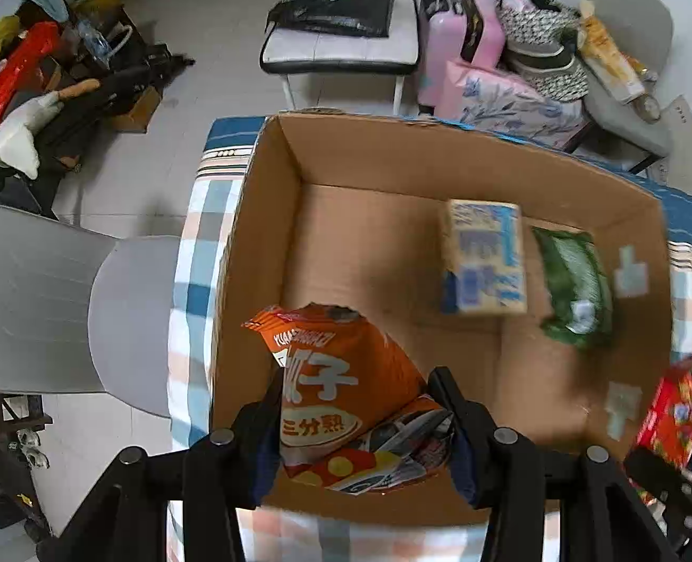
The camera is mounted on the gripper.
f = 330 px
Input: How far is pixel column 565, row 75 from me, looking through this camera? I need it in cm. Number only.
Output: 60.7
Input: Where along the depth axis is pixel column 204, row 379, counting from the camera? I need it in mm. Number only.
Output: 272
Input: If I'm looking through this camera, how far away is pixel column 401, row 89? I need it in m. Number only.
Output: 0.791
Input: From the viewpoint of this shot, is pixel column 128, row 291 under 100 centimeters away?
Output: Yes.
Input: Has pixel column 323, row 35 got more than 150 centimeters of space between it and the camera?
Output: No.
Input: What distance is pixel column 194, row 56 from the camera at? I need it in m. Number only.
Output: 1.201
